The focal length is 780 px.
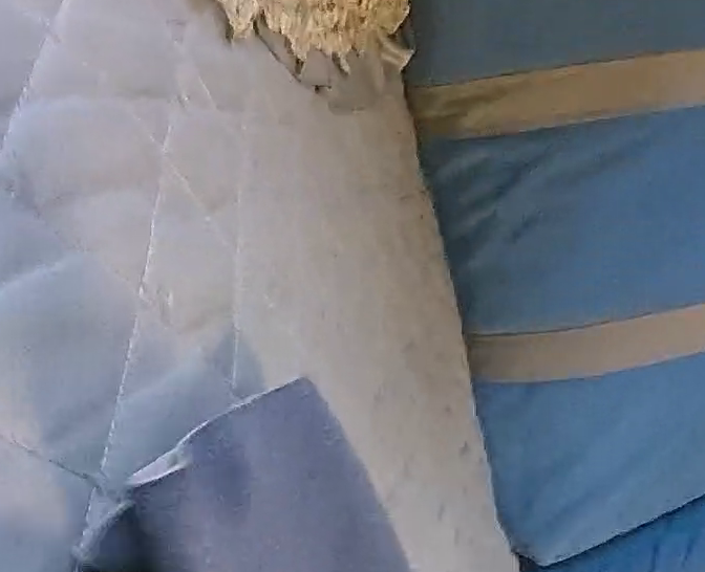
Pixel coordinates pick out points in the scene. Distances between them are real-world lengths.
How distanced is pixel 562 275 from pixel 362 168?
231 mm

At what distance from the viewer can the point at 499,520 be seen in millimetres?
653

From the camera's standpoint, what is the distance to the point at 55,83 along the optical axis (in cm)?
16.7

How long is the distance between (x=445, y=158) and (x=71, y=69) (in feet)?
1.514

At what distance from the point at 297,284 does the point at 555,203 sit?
0.361 metres

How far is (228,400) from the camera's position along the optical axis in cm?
20.9

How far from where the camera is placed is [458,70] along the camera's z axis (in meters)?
0.579

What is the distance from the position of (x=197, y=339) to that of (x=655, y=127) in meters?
0.500

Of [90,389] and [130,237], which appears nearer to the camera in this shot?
[90,389]

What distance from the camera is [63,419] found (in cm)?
14.9

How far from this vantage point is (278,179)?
0.296 meters

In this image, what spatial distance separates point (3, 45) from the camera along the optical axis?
0.153 m

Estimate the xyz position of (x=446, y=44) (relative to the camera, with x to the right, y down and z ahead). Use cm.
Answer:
(7.3, -18.5, 57.3)

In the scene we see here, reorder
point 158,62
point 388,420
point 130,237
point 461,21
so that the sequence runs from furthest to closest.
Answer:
point 461,21 > point 388,420 > point 158,62 > point 130,237

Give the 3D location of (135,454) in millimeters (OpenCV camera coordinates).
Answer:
(-48, 37, 166)

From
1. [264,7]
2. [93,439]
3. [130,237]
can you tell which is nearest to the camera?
[93,439]

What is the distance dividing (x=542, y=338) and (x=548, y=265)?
61mm

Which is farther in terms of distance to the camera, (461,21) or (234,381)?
(461,21)

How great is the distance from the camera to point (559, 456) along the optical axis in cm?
64.0

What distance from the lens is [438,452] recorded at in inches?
19.37

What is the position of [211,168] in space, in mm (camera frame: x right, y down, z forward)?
(-42, -37, 234)

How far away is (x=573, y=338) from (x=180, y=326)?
18.94 inches

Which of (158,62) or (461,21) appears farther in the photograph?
(461,21)
